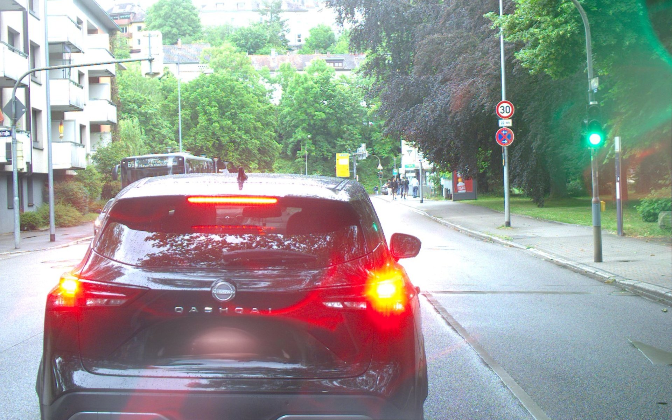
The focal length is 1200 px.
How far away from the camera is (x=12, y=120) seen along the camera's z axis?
130 feet

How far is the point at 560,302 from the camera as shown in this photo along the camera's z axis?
16.5 meters

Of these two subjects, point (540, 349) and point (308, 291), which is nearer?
point (308, 291)

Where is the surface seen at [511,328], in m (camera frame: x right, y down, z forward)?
(2.01, 1.38, 13.55)

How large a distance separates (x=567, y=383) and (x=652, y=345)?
8.86 ft

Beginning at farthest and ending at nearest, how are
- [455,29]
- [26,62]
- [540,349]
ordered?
[455,29]
[26,62]
[540,349]

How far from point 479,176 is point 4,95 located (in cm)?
3571

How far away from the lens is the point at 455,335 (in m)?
12.8

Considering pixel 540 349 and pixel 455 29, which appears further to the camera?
pixel 455 29

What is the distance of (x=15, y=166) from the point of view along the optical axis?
43469 millimetres

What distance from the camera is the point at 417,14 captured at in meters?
63.7

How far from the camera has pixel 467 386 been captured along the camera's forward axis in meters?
9.37

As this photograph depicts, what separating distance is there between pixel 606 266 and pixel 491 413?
47.8ft

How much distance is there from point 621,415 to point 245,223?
414cm

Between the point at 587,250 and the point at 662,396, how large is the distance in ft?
60.4

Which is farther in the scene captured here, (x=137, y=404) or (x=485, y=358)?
(x=485, y=358)

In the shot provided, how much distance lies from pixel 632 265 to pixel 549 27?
13.2m

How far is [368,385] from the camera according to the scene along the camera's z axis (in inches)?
201

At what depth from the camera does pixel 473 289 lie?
61.1 feet

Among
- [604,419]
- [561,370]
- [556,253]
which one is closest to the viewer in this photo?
[604,419]

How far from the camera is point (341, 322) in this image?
5125mm

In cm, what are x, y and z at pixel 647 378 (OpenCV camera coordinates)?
(261, 143, 999)

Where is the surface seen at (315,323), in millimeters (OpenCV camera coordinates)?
(-77, 500, 5120)
